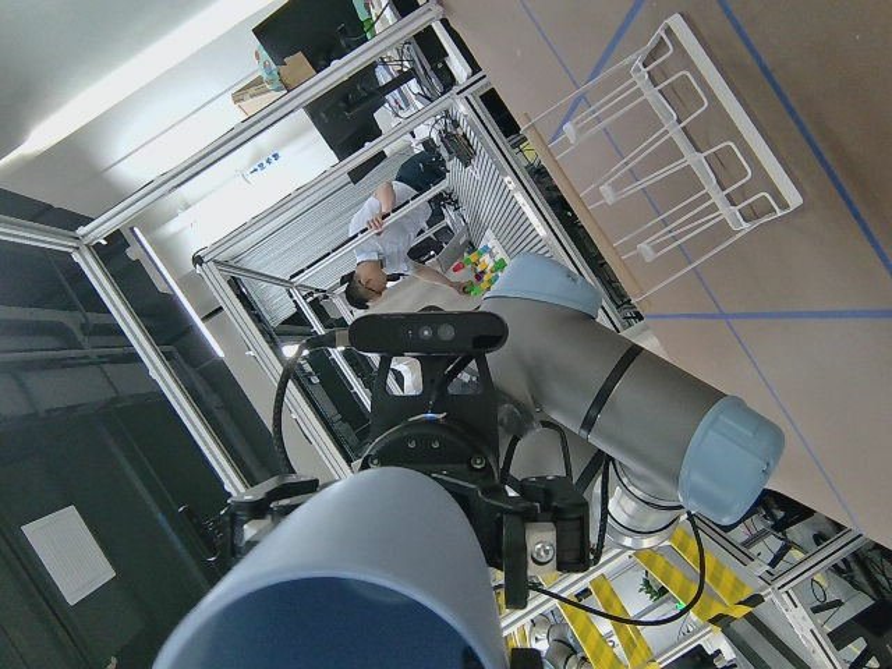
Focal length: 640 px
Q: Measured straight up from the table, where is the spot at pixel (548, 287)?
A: 28.3 cm
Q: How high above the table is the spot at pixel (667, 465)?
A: 28.6 cm
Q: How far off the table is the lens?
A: 35.0 cm
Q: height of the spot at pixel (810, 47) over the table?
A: 0.0 cm
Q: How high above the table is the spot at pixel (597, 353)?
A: 28.2 cm
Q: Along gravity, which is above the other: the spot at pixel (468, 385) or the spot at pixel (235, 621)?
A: the spot at pixel (235, 621)
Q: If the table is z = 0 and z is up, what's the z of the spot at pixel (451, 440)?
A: 38.4 cm
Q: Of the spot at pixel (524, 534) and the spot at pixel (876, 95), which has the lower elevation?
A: the spot at pixel (876, 95)
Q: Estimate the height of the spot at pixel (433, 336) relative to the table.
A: 36.5 cm
